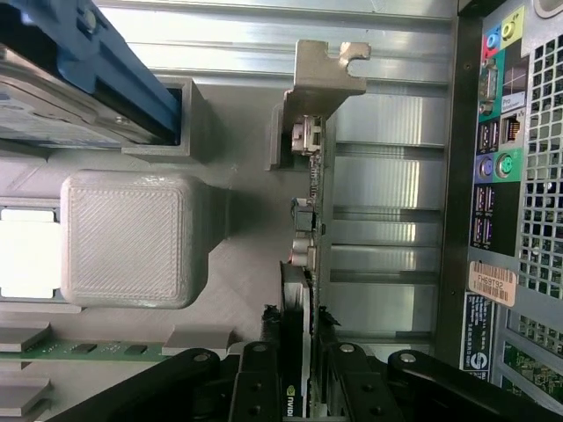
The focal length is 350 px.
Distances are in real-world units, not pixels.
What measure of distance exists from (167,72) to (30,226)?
0.118m

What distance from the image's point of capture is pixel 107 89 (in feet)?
0.328

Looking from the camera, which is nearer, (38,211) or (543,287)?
(543,287)

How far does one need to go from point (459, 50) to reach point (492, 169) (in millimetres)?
72

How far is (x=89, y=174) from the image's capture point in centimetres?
6.9

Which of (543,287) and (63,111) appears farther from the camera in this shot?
(543,287)

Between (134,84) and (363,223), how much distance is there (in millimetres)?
152

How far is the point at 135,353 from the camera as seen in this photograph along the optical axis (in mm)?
193

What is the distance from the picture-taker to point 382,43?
21.2 centimetres

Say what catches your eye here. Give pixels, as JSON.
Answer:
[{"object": "gpu", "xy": [314, 188]}]

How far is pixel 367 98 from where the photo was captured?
214mm

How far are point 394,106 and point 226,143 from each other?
0.348ft

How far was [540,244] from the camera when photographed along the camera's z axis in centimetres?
15.1

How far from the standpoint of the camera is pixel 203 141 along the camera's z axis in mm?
192

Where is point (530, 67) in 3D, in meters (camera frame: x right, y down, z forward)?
(0.117, -0.069, 0.160)

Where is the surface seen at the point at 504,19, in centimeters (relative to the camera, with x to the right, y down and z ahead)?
(11.6, -10.2, 17.8)

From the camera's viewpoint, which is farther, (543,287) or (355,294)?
(355,294)

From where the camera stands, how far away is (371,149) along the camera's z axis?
0.707 ft
